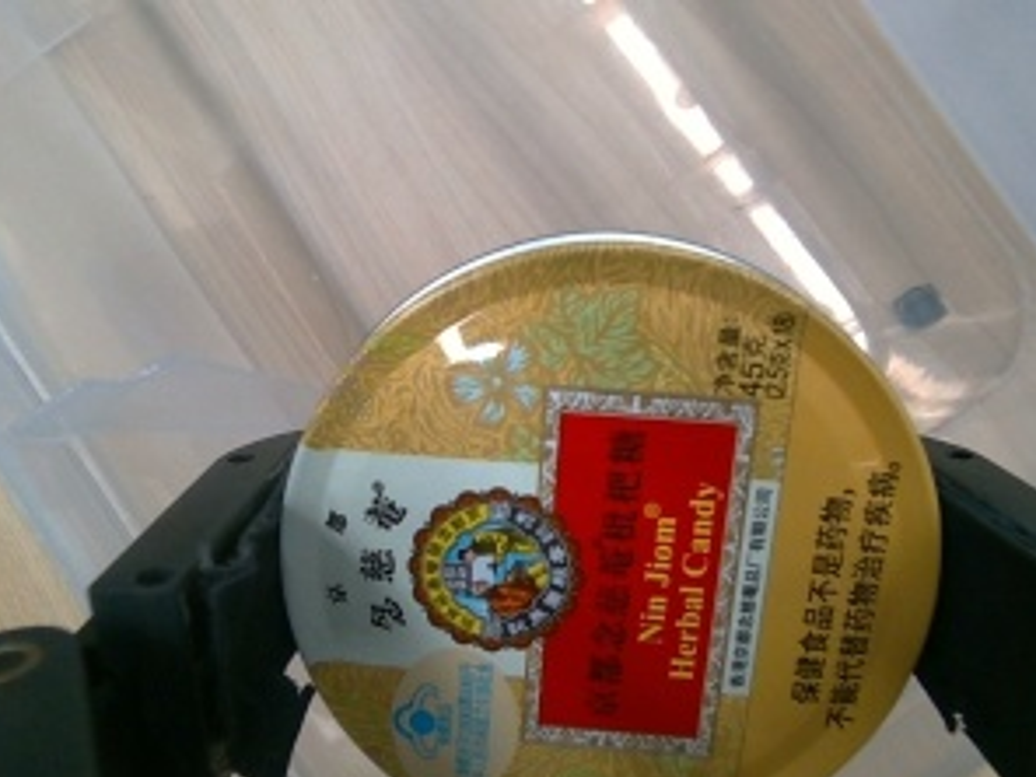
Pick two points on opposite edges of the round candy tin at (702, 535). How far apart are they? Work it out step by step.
Real size: about 5.9 cm
Opposite edges: (285, 535), (936, 535)
Size in the image = 936 - 285 = 651 px
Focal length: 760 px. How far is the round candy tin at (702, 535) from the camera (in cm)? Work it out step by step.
Distance = focal length * real size / size in the image = 760 * 5.9 / 651 = 6.9 cm
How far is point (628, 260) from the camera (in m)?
0.06
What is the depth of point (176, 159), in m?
0.20
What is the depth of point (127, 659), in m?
0.06
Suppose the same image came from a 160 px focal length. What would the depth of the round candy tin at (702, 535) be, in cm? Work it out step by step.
Distance = focal length * real size / size in the image = 160 * 5.9 / 651 = 1.5 cm
